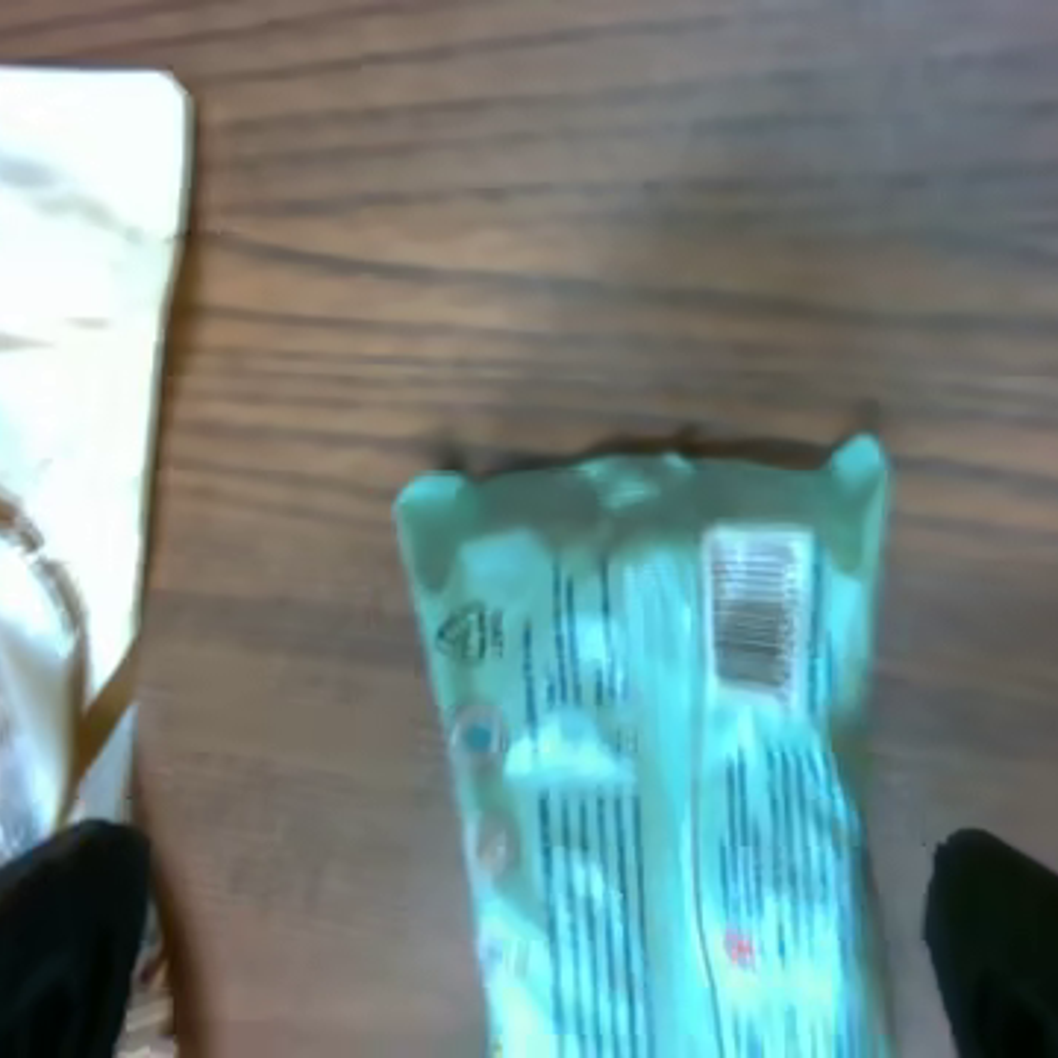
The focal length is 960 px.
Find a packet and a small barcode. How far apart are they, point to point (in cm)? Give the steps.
Packet: pixel (662, 750), depth ≈ 15.4 cm
Small barcode: pixel (753, 606), depth ≈ 14.8 cm
Offset across the image ≈ 2.7 cm
Depth offset = 15.4 - 14.8 = 0.6 cm
Straight-line distance = √(offset across the image² + depth offset²) = √(2.7² + 0.6²) = 2.8 cm
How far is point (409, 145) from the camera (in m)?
0.162
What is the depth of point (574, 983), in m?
0.163
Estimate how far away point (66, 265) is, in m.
0.164
